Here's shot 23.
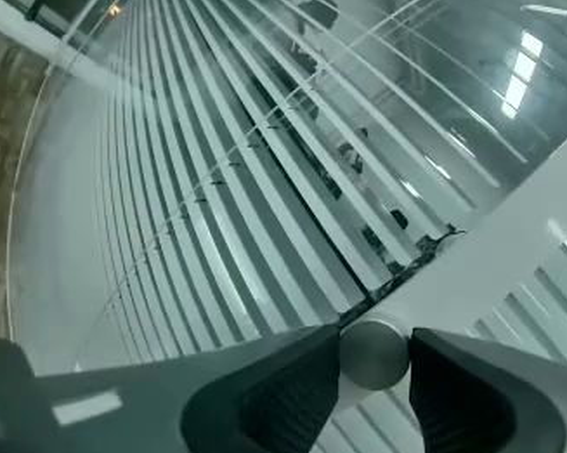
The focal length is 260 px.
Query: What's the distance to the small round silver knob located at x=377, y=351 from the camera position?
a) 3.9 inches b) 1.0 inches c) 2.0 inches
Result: a
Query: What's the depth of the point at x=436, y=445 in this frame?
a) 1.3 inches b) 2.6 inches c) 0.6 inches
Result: b
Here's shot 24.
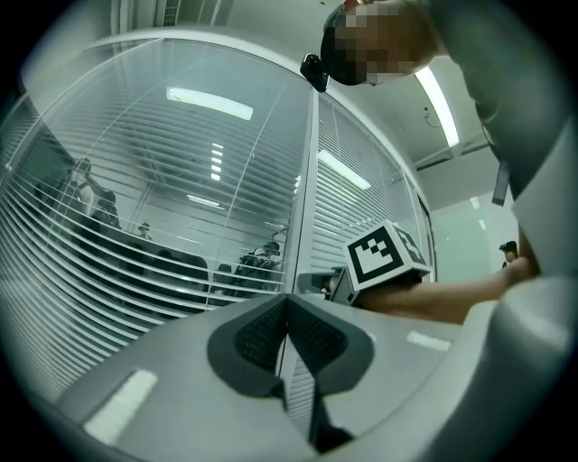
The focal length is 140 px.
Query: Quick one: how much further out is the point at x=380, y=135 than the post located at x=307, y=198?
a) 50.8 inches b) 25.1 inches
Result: b
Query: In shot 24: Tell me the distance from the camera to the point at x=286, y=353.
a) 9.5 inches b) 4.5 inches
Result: a
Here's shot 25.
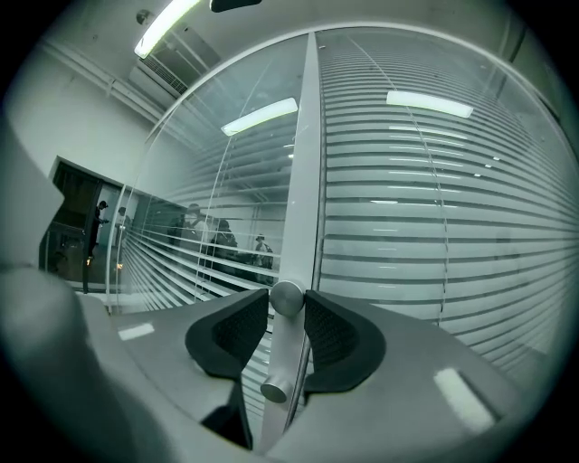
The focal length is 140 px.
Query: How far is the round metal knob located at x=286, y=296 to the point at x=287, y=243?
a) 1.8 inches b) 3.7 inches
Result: a
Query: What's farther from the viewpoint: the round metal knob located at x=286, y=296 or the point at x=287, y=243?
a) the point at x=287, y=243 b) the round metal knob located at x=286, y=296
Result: a
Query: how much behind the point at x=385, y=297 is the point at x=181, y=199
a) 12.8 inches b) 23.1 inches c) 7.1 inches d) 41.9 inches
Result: c
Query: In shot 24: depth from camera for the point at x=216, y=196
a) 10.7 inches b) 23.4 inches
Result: a
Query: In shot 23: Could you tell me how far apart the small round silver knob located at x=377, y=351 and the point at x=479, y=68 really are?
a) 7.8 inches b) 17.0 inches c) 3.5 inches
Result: a
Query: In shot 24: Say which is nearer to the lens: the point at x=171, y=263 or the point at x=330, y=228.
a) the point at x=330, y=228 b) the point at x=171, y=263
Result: b
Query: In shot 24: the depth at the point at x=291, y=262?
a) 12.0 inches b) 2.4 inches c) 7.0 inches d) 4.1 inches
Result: a
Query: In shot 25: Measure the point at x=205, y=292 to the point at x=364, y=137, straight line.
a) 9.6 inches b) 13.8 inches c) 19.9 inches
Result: b
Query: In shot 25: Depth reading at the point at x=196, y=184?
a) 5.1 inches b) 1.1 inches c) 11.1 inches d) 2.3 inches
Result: c
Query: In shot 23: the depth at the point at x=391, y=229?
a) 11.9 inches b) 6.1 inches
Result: b
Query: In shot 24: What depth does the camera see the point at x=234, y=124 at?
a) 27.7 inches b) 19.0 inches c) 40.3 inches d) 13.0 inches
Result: d
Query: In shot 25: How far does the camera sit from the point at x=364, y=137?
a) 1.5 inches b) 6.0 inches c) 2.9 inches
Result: b
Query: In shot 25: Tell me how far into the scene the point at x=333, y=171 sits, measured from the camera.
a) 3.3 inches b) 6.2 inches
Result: b
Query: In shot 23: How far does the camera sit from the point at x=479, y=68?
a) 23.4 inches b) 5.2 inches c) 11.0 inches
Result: b
